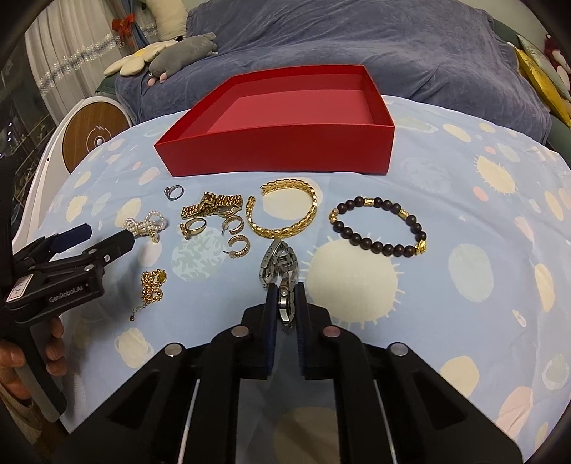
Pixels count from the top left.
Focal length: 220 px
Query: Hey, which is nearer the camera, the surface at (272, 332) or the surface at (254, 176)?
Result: the surface at (272, 332)
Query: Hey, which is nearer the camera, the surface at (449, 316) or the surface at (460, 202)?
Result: the surface at (449, 316)
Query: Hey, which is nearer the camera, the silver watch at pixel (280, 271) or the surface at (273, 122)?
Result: the silver watch at pixel (280, 271)
